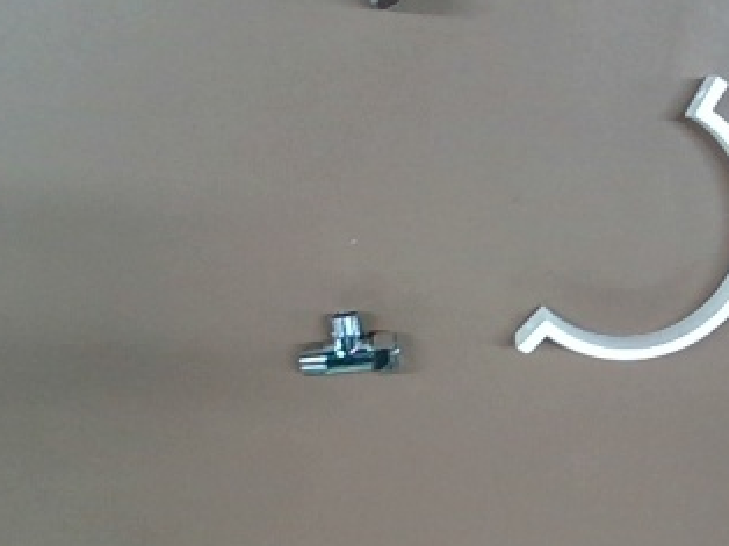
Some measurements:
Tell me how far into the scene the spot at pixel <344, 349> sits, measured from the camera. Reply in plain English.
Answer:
The spot at pixel <344, 349> is at a depth of 541 mm.
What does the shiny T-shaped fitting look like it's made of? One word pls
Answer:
Metal
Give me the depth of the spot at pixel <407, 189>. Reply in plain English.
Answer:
The range from the camera to the spot at pixel <407, 189> is 536 mm.
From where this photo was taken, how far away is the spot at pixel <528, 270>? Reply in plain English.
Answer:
The camera is separated from the spot at pixel <528, 270> by 539 mm.
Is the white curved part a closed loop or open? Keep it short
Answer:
Open, with a gap
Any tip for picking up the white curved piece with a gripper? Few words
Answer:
Pinch across its thin band
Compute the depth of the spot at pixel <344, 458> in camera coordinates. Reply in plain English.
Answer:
The range from the camera to the spot at pixel <344, 458> is 574 mm.
